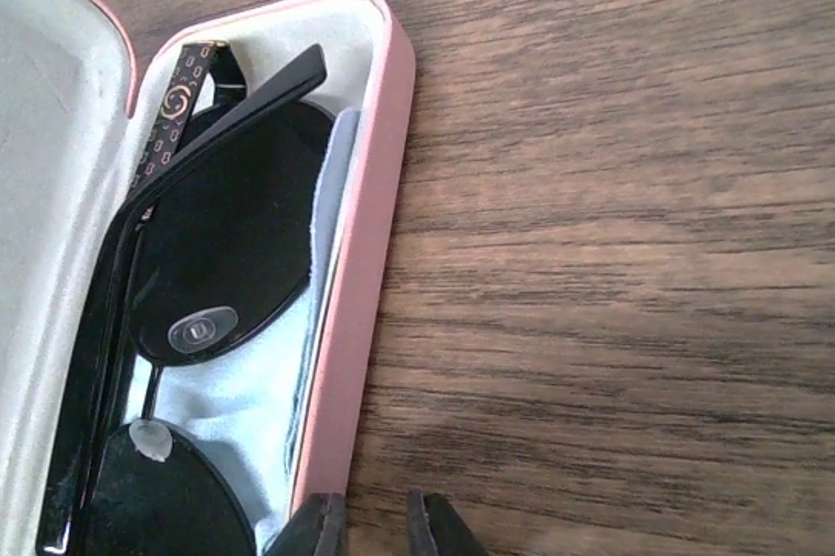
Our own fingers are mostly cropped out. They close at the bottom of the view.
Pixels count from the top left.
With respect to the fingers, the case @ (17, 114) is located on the left.
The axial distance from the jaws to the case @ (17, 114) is 6 cm.
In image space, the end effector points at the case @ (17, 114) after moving up.
